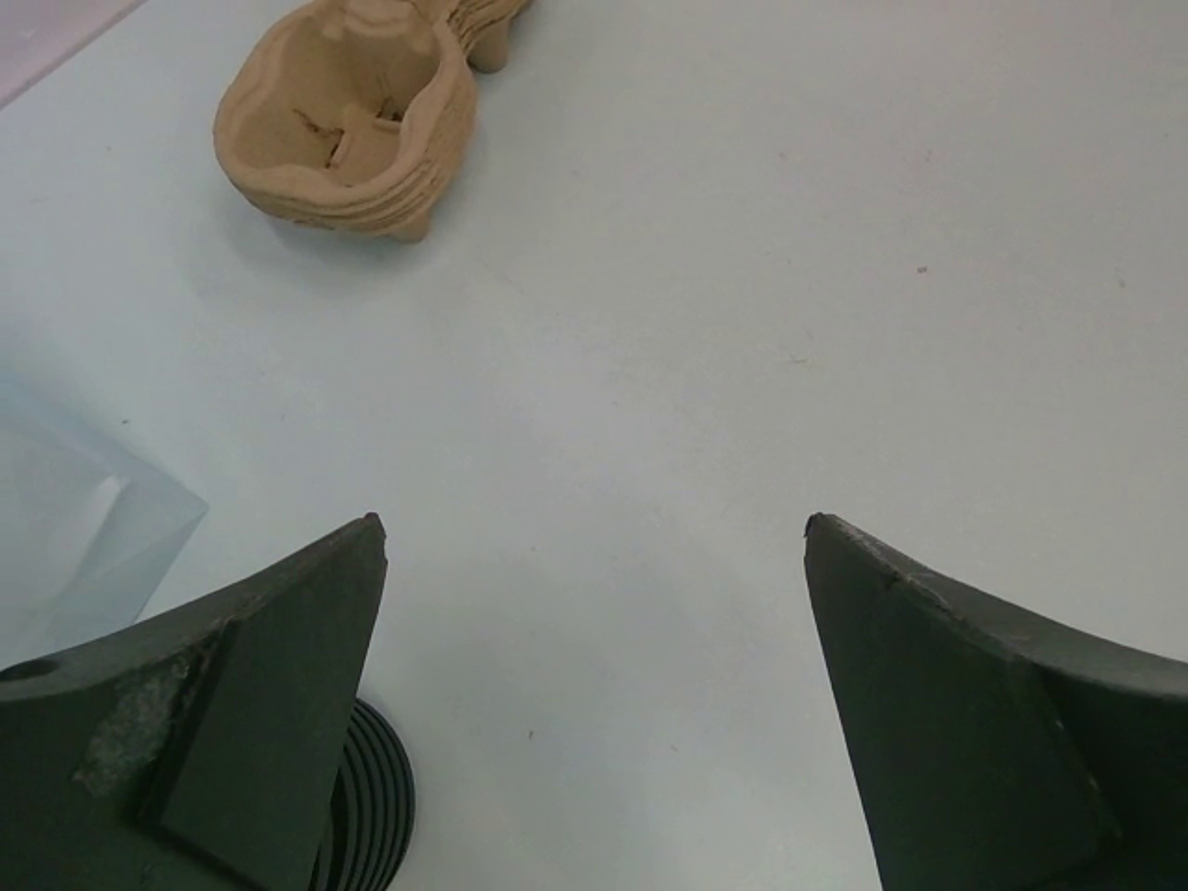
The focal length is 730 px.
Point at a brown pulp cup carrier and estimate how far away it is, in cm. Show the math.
Pixel: (344, 121)
Opposite edges: (256, 44), (469, 137)
Size in the image = √((469 − 256)² + (137 − 44)²) = 232 px
Actual size ≈ 10.8 cm
Depth = focal length × actual size / size in the image = 730 × 10.8 / 232 = 34.0 cm
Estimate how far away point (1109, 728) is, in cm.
6.1
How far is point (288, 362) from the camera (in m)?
0.348
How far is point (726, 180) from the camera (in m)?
0.343
